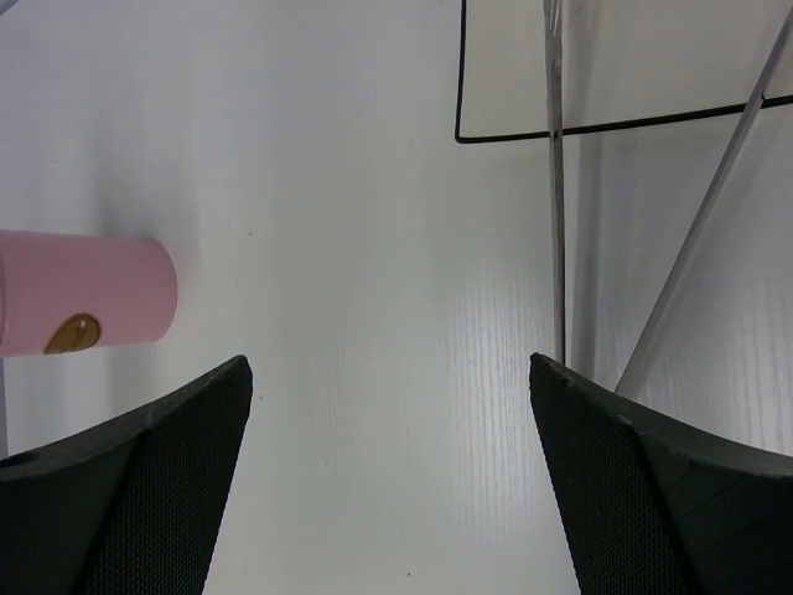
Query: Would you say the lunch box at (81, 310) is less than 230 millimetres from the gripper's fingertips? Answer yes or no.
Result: No
